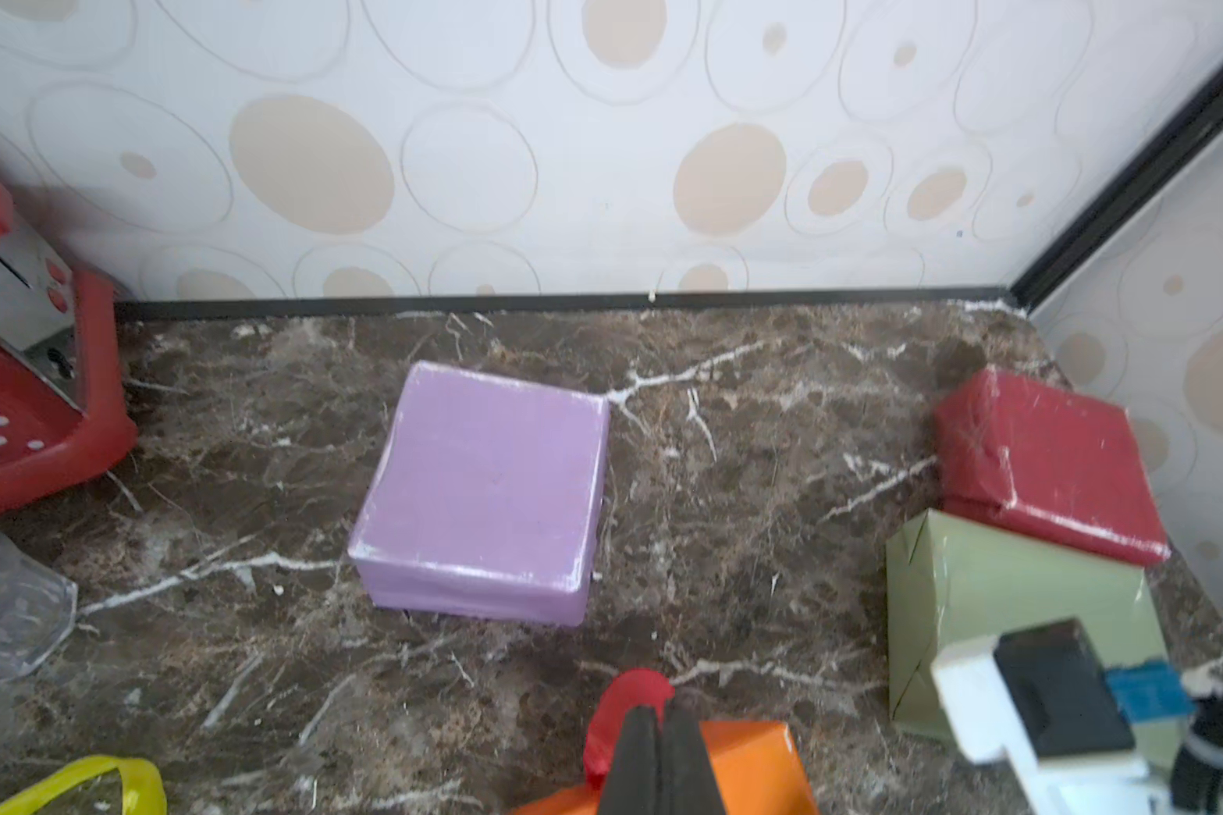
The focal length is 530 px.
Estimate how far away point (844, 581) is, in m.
0.413
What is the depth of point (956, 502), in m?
0.431
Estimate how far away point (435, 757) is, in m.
0.313
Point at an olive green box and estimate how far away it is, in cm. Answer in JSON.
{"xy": [977, 581], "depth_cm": 36.1}
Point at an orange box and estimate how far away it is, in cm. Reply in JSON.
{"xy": [753, 757], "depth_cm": 24.1}
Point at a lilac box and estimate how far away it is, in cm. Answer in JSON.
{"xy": [472, 539], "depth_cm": 30.2}
